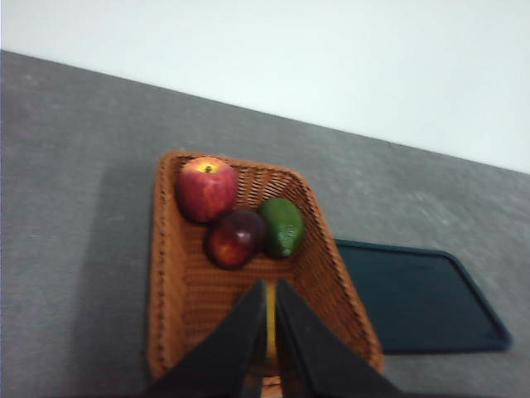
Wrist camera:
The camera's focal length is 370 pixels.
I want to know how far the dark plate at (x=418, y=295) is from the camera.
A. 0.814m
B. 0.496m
B
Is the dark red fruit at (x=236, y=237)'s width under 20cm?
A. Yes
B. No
A
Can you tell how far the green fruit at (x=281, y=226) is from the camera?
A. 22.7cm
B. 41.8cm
B
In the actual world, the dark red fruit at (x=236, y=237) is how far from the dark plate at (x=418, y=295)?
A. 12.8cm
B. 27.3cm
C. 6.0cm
B
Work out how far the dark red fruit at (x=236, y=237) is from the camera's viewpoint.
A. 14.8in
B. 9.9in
A
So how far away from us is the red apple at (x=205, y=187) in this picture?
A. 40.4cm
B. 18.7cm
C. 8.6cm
A
